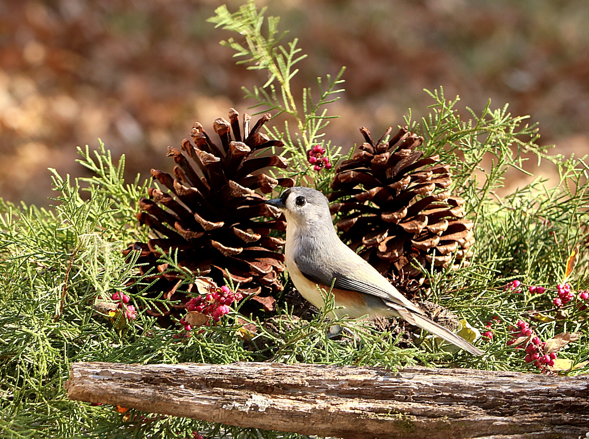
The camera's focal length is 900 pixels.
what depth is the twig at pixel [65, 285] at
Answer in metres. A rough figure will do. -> About 0.48 m.
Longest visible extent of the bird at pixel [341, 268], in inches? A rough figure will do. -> About 6 in.
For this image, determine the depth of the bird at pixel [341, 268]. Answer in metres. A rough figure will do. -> Somewhere near 0.52 m.
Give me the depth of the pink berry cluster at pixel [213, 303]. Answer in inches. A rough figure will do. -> Its depth is about 19 in.
